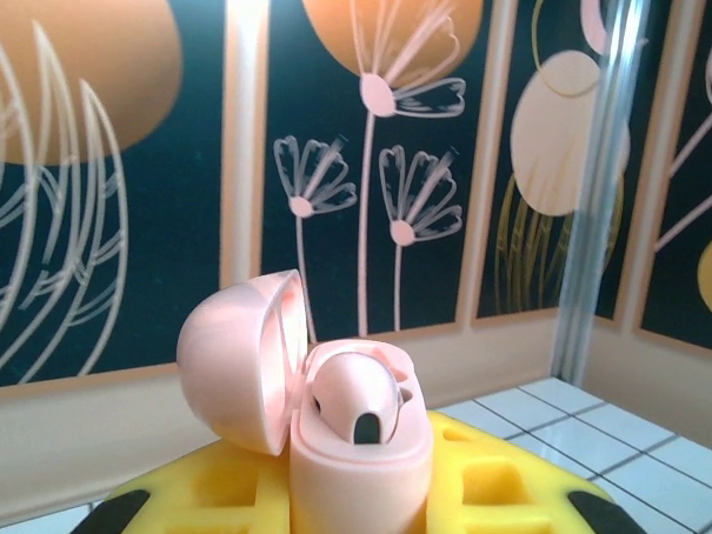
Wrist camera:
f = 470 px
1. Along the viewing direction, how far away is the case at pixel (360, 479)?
Around 57 mm.
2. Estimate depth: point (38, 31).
Around 367 mm.
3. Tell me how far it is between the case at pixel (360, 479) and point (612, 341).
Around 855 mm.
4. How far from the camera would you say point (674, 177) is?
Around 699 mm.
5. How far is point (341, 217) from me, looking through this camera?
Around 552 mm.
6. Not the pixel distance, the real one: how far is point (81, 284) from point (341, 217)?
Around 279 mm.
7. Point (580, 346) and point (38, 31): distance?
Around 859 mm.
